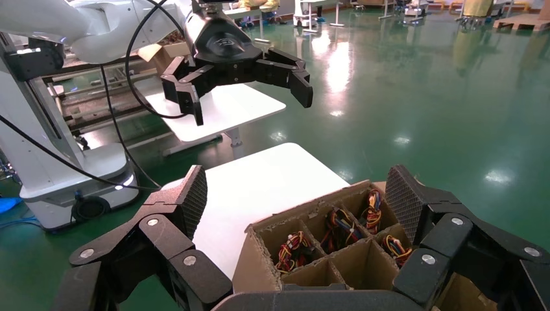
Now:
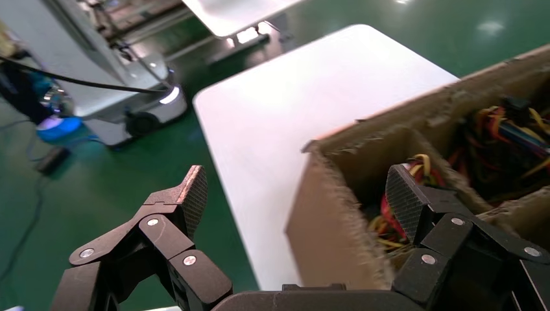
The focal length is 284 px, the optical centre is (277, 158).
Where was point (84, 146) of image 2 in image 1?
[13, 228]
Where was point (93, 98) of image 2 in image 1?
[46, 180]
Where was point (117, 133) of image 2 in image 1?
[60, 216]
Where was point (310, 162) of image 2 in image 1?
[248, 236]
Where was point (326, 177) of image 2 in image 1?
[256, 242]
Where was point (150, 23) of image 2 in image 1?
[115, 117]
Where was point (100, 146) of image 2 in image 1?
[34, 229]
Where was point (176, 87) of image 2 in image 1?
[131, 175]
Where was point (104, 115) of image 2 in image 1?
[53, 197]
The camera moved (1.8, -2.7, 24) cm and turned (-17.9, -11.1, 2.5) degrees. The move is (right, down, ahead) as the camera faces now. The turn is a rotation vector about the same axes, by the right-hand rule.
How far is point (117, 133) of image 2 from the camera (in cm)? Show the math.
Match in image 1: (60, 216)
Lens distortion: small
Corrected for the turn = (60, 216) rotated by (17.9, 11.1, -2.5) degrees = (140, 132)
Parallax in x = 140 - 117 = 23 px
Pixels from centre = 140 - 277 = -137 px
Depth = (focal length * move right - pixels from centre * move ahead) / parallax = (284 * 1.8 - (-137) * 24) / 23 = (511.2 - (-3288)) / 23 = 3799.2 / 23 = 165.2 cm
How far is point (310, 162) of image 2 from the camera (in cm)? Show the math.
Match in image 1: (248, 236)
Lens distortion: small
Corrected for the turn = (248, 236) rotated by (17.9, 11.1, -2.5) degrees = (305, 145)
Parallax in y = 145 - 162 = -17 px
Pixels from centre = 145 - 158 = -13 px
Depth = (focal length * move down - pixels from centre * move ahead) / parallax = (284 * (-2.7) - (-13) * 24) / (-17) = (-766.8 - (-312)) / (-17) = -454.8 / (-17) = 26.8 cm
